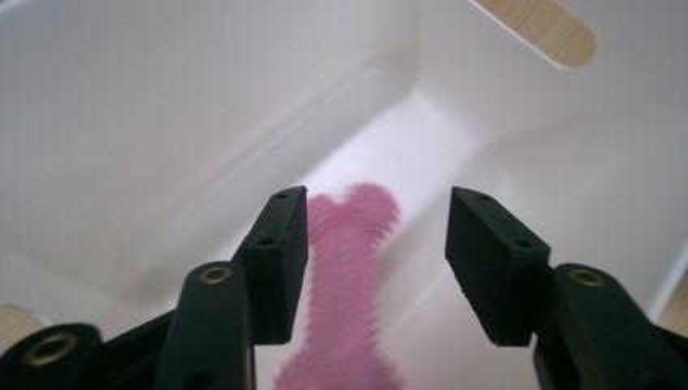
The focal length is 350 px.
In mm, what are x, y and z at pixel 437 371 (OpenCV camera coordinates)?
(57, 107, 214)

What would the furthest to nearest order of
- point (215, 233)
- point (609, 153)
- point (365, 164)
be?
point (365, 164), point (215, 233), point (609, 153)

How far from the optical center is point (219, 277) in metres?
0.068

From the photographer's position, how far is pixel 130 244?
207 mm

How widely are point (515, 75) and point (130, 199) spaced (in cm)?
22.7

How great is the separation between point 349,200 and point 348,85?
8.7cm

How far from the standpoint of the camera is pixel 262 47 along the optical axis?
19.2cm

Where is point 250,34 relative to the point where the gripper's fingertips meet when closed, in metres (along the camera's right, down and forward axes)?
(-0.057, -0.089, 0.065)

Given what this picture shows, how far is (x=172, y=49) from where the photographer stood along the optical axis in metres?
0.152

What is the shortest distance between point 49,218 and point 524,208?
25.7 cm

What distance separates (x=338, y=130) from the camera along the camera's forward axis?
254 millimetres

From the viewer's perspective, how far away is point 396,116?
26.2 cm

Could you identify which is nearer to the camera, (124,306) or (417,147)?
(124,306)

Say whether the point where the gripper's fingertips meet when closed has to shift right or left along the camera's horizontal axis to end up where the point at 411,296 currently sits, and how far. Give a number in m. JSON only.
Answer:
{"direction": "right", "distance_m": 0.034}

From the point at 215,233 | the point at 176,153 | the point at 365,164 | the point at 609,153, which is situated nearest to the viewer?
the point at 609,153

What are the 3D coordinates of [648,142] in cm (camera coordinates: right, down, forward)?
(13.4, -2.3, 15.3)

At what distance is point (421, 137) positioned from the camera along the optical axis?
0.258m

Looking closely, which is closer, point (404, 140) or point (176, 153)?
point (176, 153)

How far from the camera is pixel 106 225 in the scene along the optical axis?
18.5cm

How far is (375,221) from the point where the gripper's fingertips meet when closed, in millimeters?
124

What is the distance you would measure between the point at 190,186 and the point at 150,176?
0.105 ft

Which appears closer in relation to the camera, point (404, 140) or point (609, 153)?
point (609, 153)

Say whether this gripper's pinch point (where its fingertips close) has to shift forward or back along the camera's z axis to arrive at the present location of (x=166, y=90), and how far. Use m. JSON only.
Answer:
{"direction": "forward", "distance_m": 0.051}

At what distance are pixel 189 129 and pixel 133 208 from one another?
56 millimetres

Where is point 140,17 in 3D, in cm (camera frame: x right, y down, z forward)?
(-7.7, -6.7, 13.1)

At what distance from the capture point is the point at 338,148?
9.85 inches
